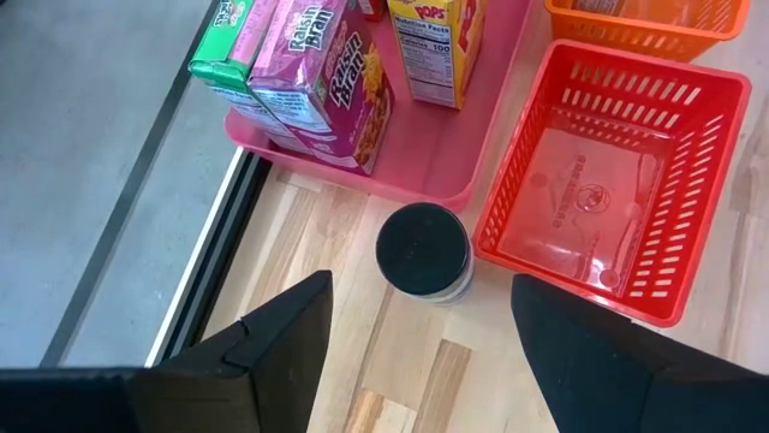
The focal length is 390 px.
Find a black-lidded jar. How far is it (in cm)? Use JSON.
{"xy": [423, 242], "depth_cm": 18.3}
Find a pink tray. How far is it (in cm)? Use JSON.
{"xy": [436, 137], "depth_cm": 31.5}
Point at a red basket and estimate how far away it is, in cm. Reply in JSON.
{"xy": [596, 217], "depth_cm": 27.1}
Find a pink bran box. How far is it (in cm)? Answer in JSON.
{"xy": [319, 82], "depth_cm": 21.1}
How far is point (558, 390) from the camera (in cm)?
8.4
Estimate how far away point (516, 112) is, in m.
0.30
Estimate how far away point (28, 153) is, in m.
1.58
